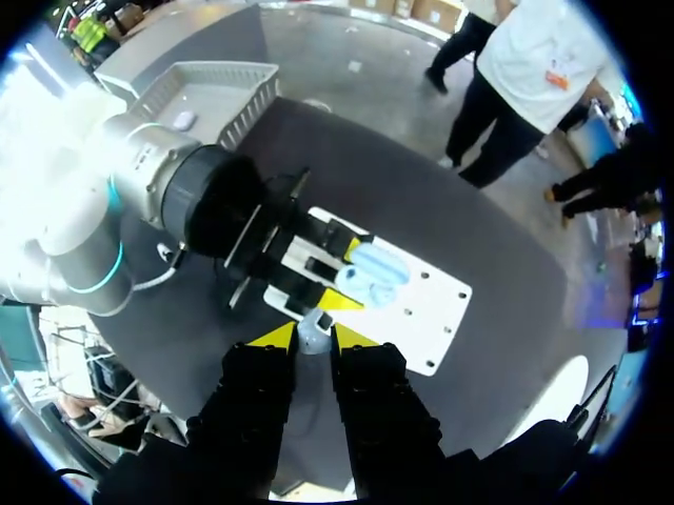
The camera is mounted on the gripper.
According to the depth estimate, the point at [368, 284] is 15.9 centimetres from the camera.
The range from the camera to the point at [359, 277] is 16.0 centimetres.
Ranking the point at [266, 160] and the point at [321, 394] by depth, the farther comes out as the point at [266, 160].
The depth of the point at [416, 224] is 32.4 centimetres.
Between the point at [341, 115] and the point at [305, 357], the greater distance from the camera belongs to the point at [341, 115].
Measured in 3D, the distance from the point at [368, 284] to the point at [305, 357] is 20.2 centimetres.
